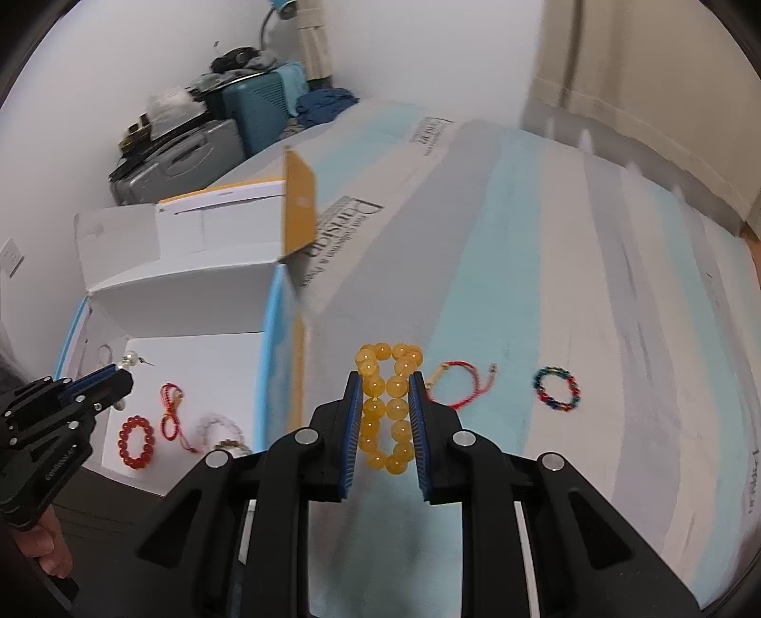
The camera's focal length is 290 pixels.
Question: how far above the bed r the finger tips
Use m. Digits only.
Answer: 0.189

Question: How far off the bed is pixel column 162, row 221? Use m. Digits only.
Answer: 0.076

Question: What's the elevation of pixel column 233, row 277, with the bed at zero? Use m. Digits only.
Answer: 0.107

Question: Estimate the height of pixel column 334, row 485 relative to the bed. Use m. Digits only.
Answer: 0.238

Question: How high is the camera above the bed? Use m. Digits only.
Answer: 0.313

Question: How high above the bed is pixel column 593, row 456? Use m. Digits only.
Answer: 0.000

